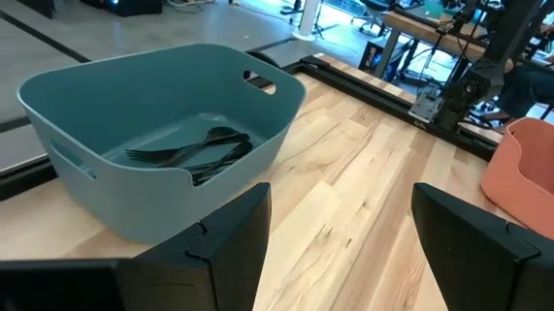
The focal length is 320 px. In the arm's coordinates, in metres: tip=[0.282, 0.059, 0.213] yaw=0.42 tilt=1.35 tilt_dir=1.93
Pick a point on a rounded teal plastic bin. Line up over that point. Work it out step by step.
Rounded teal plastic bin: at (143, 101)
Going straight down, the gripper lands: below the image
Error right in the image ~ -0.193 m
Error up in the image ~ 0.281 m
Image right, in the arm's axes = (cos(yaw), sin(yaw)) = (cos(0.42), sin(0.42)) = (0.913, 0.408)
Image up, in the arm's axes = (-sin(yaw), cos(yaw)) = (-0.408, 0.913)
Move = error right * image right + error up * image up = -0.193 * (0.913, 0.408) + 0.281 * (-0.408, 0.913) = (-0.291, 0.178) m
New position = tip + move = (0.282, 0.059) + (-0.291, 0.178) = (-0.009, 0.237) m
Distance to move = sqrt((-0.291)**2 + 0.178**2) = 0.341 m
Lined up to begin with (within 0.02 m)? 0.341 >= 0.02, so no
